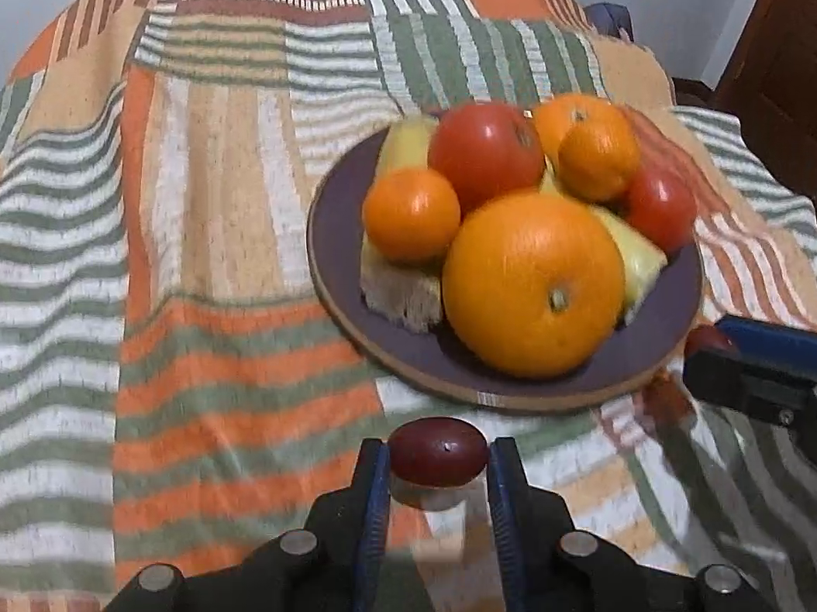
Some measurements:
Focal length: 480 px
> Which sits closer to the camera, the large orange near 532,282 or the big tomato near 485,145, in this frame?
the large orange
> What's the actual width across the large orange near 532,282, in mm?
63 mm
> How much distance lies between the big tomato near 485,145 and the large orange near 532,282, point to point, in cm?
6.0 cm
